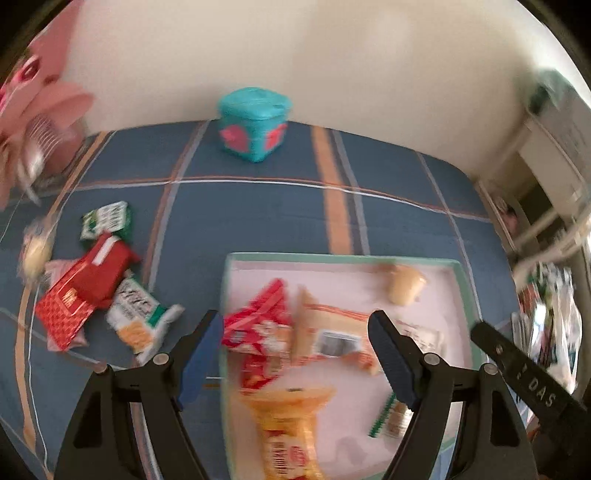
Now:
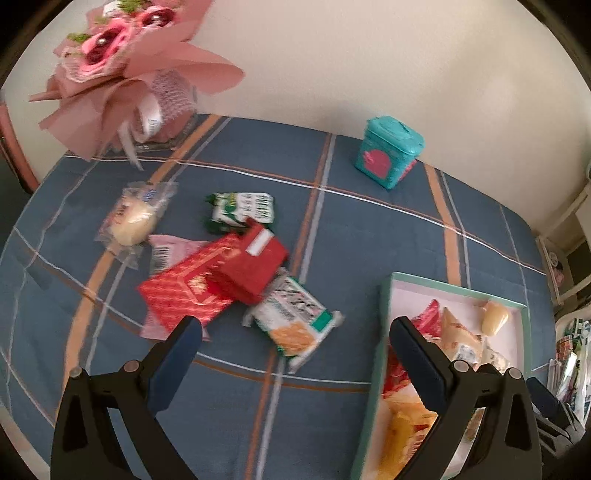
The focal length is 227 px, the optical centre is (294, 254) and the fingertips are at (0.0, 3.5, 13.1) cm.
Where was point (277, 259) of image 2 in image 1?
[119, 263]
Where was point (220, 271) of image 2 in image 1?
[74, 284]
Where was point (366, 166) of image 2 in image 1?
[227, 145]
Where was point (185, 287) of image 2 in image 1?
[60, 303]
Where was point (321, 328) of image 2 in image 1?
[154, 324]
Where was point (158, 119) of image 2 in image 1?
[39, 160]
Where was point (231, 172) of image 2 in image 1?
[101, 189]
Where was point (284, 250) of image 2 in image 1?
[128, 253]
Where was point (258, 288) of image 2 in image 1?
[103, 293]
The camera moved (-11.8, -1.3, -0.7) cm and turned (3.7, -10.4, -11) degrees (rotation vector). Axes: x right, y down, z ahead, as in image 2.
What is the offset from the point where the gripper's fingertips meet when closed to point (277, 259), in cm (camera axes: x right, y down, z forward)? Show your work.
Match in image 1: (119, 263)
Lens distortion: too large to triangulate
Depth by eye ≈ 20.2 cm
Right of the camera = (x - centre x) · depth / focal length = (277 - 294) · 20.2 / 227 = -1.5 cm
Down from the camera = (y - centre y) · depth / focal length = (259 - 254) · 20.2 / 227 = 0.4 cm
From the fingertips = (right, down, depth) - fingertips = (-1.5, 0.4, 20.2) - (0.0, 3.5, 13.1) = (-1.5, -3.1, 7.1) cm
Would the fingertips close on that exact spot? no
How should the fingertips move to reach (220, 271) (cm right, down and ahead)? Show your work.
Match in image 1: (74, 284)
Lens distortion: too large to triangulate
Depth by eye ≈ 17.1 cm
Right of the camera ≈ -5.8 cm
Down from the camera ≈ 1.4 cm
From the fingertips = (right, down, depth) - fingertips = (-5.8, 1.4, 17.1) - (0.0, 3.5, 13.1) = (-5.8, -2.1, 4.0) cm
Would the fingertips close on that exact spot? no
